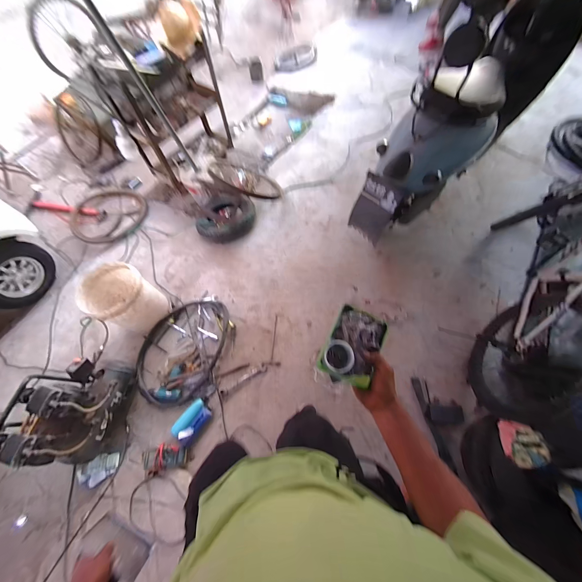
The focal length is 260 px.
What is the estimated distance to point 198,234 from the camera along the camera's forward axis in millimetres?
1874

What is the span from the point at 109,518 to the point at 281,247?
4.779 ft

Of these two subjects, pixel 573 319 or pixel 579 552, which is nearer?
pixel 579 552

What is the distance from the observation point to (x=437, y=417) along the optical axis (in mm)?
1328

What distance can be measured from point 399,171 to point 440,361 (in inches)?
41.21

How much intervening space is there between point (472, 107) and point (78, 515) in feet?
8.355

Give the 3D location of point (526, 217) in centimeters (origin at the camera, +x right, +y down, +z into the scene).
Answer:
(146.0, -45.7, 160.1)

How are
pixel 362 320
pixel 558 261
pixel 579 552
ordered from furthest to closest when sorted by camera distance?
1. pixel 558 261
2. pixel 579 552
3. pixel 362 320

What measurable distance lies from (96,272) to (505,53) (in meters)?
2.659

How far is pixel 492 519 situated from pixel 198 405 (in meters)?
1.466

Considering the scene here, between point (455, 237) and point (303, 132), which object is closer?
point (455, 237)

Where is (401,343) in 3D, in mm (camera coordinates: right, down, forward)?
(648, 307, 1508)

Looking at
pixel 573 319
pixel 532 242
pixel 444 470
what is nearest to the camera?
pixel 444 470

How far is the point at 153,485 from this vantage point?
4.042ft

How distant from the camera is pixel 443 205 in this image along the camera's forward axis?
1755 millimetres

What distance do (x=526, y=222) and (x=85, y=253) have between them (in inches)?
118.07

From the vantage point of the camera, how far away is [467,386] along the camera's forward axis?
55.57 inches

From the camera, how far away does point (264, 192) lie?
1881 mm

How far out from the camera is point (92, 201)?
2.161 meters

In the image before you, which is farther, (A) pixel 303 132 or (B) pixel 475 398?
(A) pixel 303 132

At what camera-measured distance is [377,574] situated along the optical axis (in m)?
0.324

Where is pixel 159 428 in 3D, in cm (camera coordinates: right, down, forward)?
(-68.5, 71.3, 134.2)

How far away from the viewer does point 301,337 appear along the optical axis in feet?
4.915
